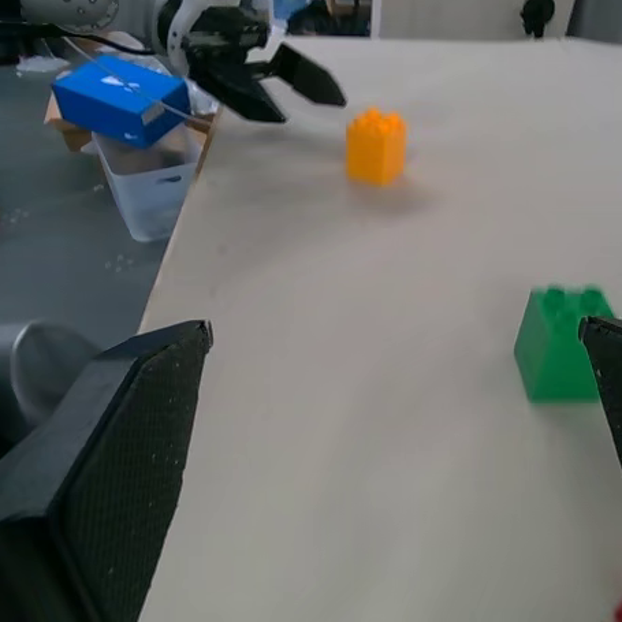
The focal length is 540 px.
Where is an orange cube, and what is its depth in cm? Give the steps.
Location: (376, 146)
Edge pixels: (375, 108), (375, 186)
Apparent size = 186 - 108 = 78 px
True size ≈ 5.0 cm
Distance from the camera = focal length · true size / apparent size = 540 · 5.0 / 78 = 34.6 cm
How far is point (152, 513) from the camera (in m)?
0.073
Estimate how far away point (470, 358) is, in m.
0.244
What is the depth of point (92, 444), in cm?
6.0
